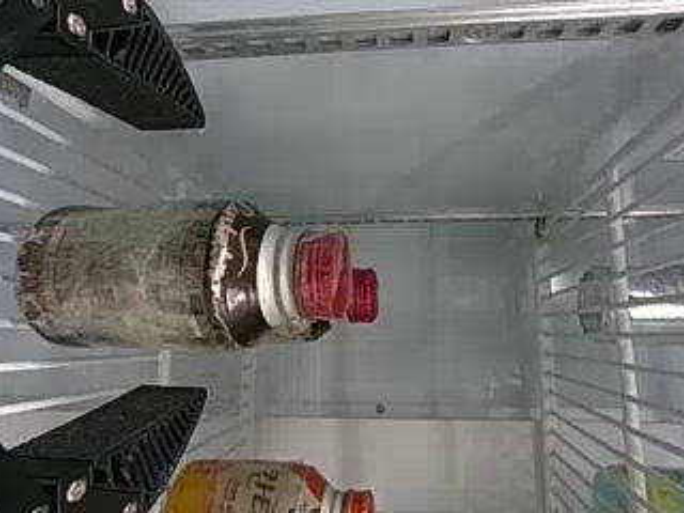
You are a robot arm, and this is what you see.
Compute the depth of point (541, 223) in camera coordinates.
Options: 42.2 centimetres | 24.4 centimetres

42.2 centimetres

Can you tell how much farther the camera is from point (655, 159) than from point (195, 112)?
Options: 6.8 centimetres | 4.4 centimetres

4.4 centimetres

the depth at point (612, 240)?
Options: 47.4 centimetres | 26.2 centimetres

26.2 centimetres

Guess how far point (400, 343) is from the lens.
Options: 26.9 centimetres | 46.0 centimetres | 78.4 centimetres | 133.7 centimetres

46.0 centimetres

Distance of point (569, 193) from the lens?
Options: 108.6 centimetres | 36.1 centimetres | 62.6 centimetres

36.1 centimetres

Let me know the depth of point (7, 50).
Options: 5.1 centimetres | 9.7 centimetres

9.7 centimetres

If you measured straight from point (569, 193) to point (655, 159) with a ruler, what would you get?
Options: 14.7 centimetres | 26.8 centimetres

14.7 centimetres

